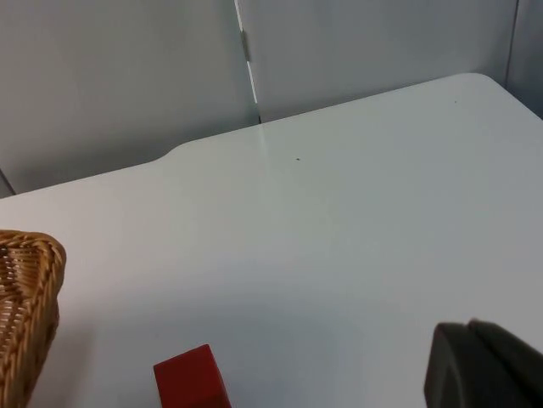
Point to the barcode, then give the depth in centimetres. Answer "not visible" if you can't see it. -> not visible
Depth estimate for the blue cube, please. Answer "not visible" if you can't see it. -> not visible
